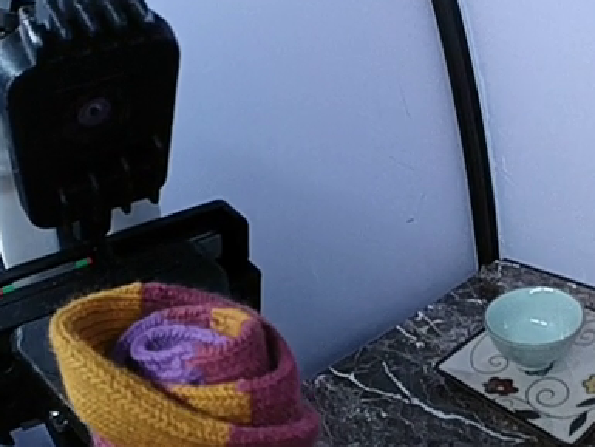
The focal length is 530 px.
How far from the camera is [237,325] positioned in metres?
0.099

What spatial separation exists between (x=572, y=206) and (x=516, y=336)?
9.38 inches

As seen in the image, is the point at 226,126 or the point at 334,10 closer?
the point at 226,126

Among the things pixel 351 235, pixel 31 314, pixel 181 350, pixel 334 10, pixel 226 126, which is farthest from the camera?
pixel 351 235

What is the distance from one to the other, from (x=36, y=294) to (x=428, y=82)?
73.0 centimetres

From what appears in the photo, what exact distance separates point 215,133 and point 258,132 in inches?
2.21

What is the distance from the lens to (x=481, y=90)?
0.773 m

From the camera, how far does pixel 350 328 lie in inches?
29.80

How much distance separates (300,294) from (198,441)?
622mm

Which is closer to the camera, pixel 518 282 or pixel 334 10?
pixel 334 10

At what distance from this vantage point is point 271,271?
67.4cm

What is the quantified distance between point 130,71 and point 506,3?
712mm

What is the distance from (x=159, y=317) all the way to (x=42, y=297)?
1.79 inches

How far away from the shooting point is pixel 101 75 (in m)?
0.088

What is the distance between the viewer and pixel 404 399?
23.30 inches

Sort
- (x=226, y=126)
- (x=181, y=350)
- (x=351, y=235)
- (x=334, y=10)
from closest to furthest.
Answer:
(x=181, y=350) → (x=226, y=126) → (x=334, y=10) → (x=351, y=235)

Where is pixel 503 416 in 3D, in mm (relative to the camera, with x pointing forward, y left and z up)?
(521, -227, -204)

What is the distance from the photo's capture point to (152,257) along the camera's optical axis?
147mm

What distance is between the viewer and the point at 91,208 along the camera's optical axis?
11.0cm

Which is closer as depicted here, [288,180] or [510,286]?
[288,180]

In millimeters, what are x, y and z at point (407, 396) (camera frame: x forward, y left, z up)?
(593, -133, -200)

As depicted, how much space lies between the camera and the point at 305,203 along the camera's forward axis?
0.684 meters

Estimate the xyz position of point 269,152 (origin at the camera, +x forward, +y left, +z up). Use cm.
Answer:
(64.6, 3.4, 8.7)
